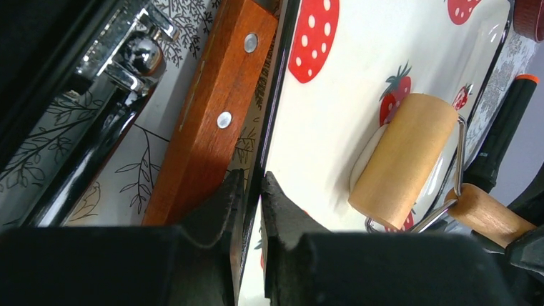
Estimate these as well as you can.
* **farther of the tan wooden roller at 389,184 and the brown wooden handle at 227,73:** tan wooden roller
* **max dimension of the tan wooden roller at 389,184 (centimeters):** 10.4
* **the tan wooden roller at 389,184 width, estimated (centimeters):** 4.5
